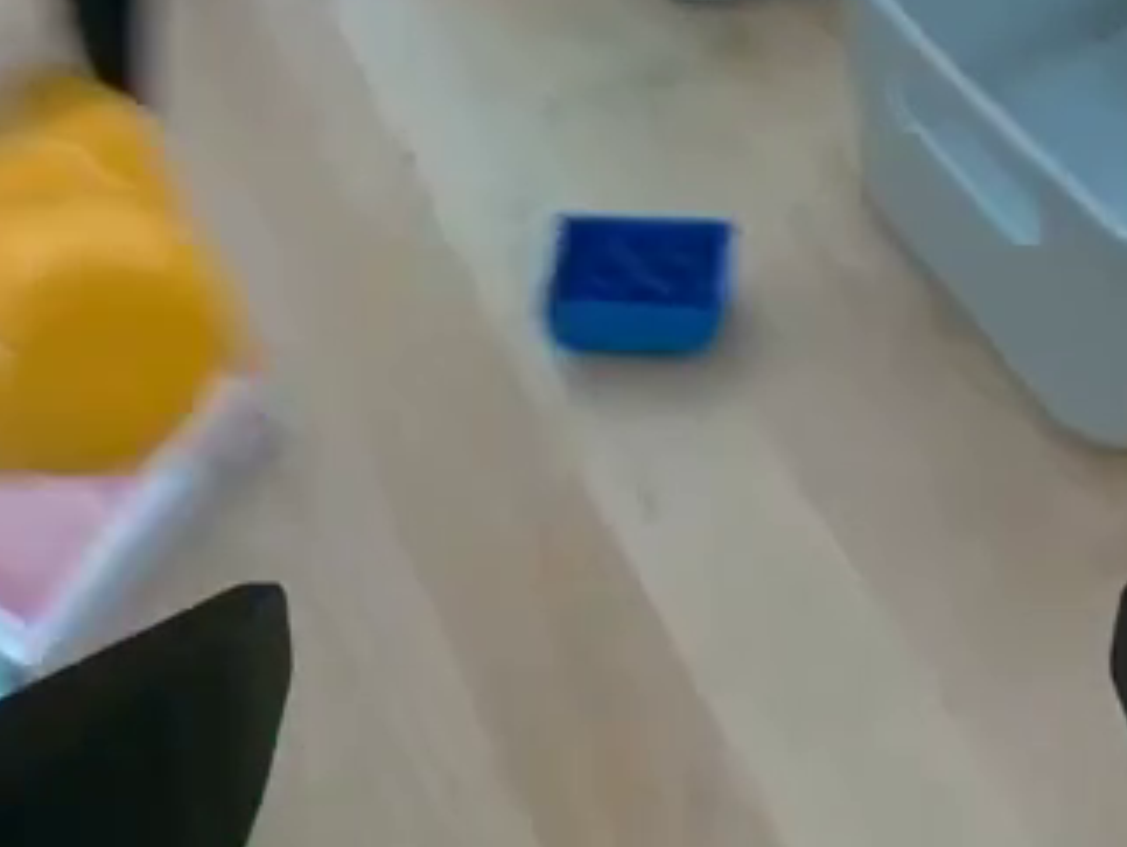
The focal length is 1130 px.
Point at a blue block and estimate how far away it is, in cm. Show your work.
Position in the image: (642, 267)
Opposite edges: (551, 283), (726, 288)
Apparent size = sqrt((726 - 551)**2 + (288 - 283)**2) = 175 px
Real size ~ 4.7 cm
Depth = focal length * real size / apparent size = 1130 * 4.7 / 175 = 30.3 cm
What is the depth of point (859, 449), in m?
0.283
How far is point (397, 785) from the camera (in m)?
0.258
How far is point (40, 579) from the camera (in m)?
0.283
